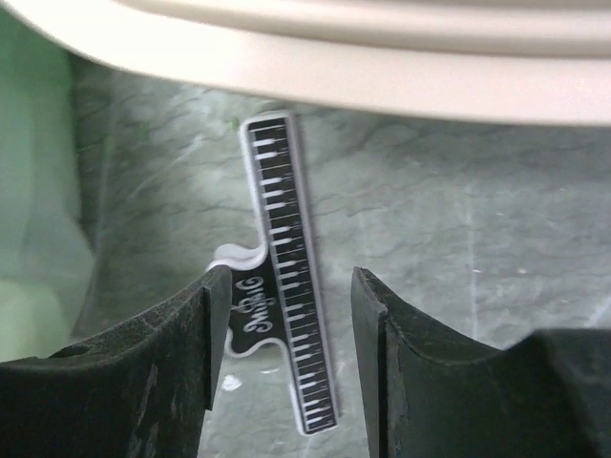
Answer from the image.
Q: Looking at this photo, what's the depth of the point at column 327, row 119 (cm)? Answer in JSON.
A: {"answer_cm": 16.1}
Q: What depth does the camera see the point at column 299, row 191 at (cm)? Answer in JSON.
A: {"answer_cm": 17.2}
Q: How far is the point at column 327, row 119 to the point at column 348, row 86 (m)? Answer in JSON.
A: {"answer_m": 0.086}
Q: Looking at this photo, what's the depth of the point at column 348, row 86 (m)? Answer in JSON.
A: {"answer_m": 0.077}
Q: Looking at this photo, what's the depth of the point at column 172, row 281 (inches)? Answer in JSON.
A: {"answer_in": 7.6}
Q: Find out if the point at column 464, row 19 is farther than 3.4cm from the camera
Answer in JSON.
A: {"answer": true}
